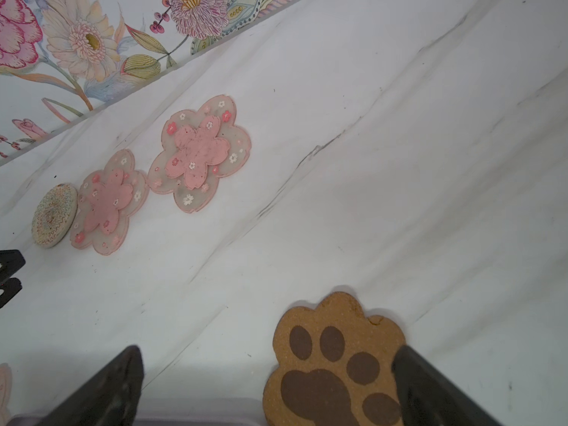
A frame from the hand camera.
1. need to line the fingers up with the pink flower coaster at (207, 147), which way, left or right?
Left.
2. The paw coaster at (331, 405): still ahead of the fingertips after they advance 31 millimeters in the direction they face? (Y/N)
Y.
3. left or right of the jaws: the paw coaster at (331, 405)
Right.
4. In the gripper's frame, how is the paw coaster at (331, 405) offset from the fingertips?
Right by 2.1 inches / down by 4.9 inches / forward by 2.0 inches.
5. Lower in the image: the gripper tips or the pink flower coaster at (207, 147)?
The gripper tips.
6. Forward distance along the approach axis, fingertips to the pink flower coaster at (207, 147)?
About 10.6 inches.
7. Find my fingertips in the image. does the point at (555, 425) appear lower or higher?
Lower.
